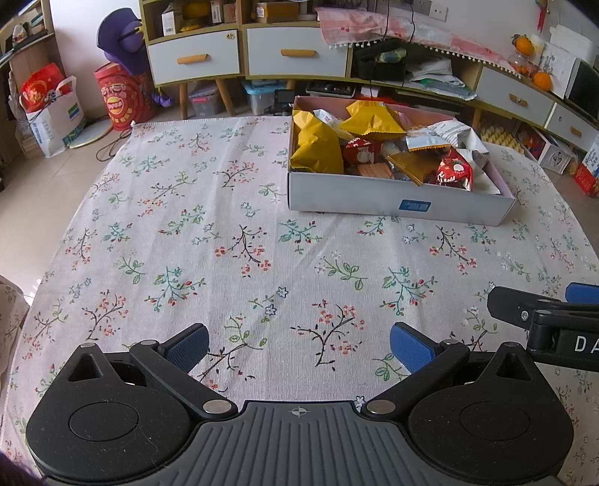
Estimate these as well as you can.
- distance from camera to the point at <137, 101>? Measure in cm. Return JSON.
- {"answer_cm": 94.4}
- please estimate depth for the point at <209, 86>
Measure in cm. Return JSON.
- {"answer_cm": 93.8}
- Given the point at <183, 211> and the point at <238, 110>, return the one closer to the camera. Return JSON.
- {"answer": "point at <183, 211>"}
- How far does the camera sit from the point at <391, 68>? Measure in cm. Return JSON.
- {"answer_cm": 79.6}
